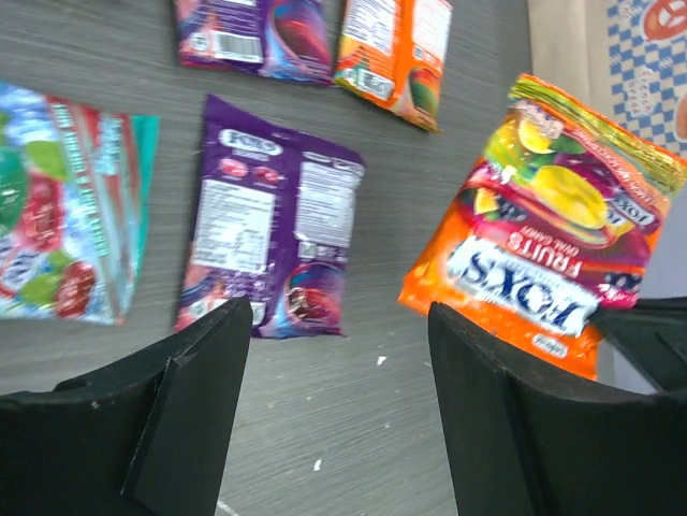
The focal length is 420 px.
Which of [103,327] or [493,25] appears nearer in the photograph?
[103,327]

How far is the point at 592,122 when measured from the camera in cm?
27.7

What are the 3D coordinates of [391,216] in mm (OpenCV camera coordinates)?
(47, -42, 414)

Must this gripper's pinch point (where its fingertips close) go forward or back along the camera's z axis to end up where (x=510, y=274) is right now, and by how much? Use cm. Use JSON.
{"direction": "forward", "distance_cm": 10.4}

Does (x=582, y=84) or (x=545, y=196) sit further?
(x=582, y=84)

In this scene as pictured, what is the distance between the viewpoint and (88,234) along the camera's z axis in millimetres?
246

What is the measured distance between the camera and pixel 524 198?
26.1 cm

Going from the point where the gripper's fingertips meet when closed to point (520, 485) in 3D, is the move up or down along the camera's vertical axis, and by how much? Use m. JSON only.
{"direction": "down", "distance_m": 0.023}

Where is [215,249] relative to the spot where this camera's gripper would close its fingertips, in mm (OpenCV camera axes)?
(-86, -24, 141)

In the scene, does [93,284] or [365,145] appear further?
[365,145]

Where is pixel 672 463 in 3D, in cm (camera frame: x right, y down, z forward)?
(3.5, 2.1, 4.4)

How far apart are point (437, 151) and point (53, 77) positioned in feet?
1.14

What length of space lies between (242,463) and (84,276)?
175 millimetres

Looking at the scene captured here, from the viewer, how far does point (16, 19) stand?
24.5cm

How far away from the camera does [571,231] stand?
25.9 cm

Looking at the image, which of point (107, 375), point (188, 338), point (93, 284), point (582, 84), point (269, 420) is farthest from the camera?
point (582, 84)

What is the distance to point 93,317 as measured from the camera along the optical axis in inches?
9.82

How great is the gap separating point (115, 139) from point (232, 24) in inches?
4.70

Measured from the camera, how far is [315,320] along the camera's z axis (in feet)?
1.10

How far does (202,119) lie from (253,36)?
74 mm

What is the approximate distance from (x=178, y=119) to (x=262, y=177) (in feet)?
0.23

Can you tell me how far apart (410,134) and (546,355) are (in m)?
0.27

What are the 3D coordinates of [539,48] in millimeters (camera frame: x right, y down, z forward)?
(271, -291, 576)

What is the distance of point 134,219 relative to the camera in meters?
0.27

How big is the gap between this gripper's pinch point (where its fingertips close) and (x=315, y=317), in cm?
18.8

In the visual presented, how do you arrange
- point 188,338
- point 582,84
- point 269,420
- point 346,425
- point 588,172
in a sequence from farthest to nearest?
point 582,84
point 346,425
point 269,420
point 588,172
point 188,338

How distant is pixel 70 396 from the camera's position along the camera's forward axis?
59 millimetres
